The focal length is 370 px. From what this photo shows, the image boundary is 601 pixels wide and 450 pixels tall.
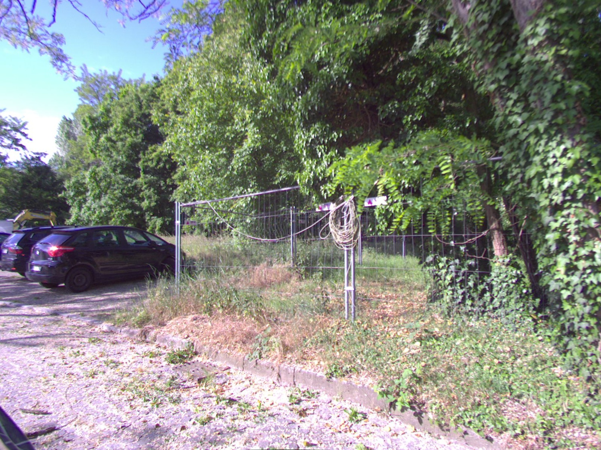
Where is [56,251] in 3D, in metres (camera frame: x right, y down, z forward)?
(-6.03, 0.64, 9.07)

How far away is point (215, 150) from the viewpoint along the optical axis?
681 inches

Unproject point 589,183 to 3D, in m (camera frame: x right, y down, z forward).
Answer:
(1.65, -0.23, 2.20)

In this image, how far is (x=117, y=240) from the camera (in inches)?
396

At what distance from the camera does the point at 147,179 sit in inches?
1149

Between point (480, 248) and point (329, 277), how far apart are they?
218 inches

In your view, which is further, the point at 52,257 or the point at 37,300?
the point at 52,257

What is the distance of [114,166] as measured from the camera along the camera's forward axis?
102 feet

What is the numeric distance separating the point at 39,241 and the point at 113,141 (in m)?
25.9

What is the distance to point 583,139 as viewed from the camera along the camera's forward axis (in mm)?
2148

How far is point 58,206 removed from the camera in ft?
153

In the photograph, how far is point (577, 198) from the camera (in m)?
2.29

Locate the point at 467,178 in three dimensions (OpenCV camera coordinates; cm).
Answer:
(119, -32, 271)

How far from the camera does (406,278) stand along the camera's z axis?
929cm

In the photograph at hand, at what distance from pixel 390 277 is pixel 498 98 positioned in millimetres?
7114

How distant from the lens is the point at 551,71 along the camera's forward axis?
85.8 inches

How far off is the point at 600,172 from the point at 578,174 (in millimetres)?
99

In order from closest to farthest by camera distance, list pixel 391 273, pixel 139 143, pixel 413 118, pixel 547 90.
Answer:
pixel 547 90 → pixel 413 118 → pixel 391 273 → pixel 139 143

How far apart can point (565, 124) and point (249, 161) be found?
1353cm

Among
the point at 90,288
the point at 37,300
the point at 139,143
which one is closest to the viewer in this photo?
the point at 37,300

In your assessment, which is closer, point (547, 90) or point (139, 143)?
point (547, 90)

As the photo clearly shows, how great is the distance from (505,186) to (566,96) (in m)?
0.79

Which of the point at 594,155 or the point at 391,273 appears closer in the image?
the point at 594,155
